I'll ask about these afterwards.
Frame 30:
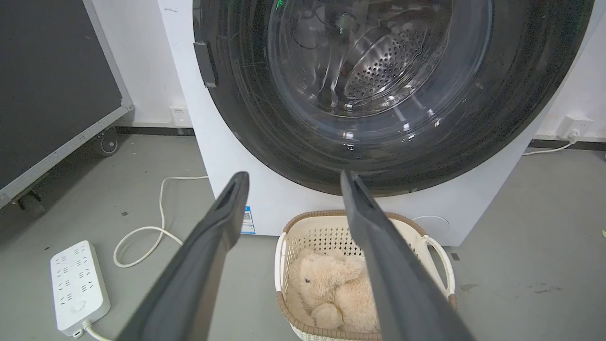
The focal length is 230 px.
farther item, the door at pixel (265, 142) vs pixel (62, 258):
pixel (62, 258)
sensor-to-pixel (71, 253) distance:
0.575 m
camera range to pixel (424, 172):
0.385 m
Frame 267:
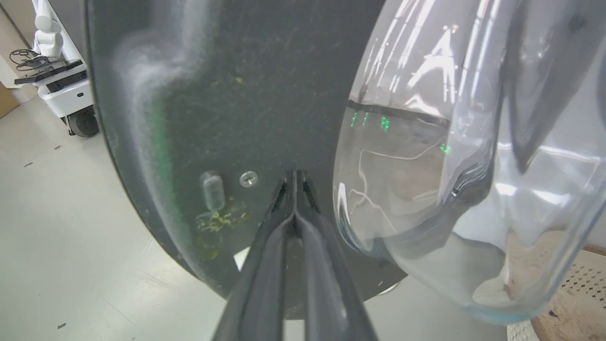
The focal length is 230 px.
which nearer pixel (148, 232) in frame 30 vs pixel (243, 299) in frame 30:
pixel (243, 299) in frame 30
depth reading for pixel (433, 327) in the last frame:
0.452 m
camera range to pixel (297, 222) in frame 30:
0.490 m
